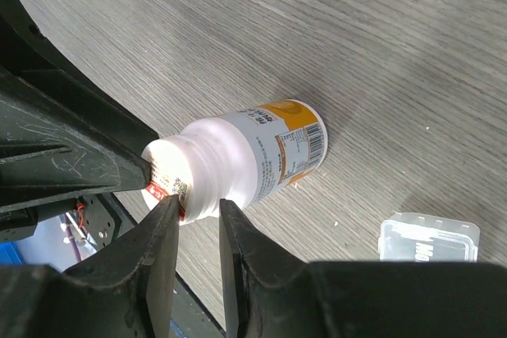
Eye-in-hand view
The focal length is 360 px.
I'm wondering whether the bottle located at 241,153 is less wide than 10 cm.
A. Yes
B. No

A

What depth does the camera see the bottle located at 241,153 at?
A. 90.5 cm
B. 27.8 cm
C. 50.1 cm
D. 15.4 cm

D

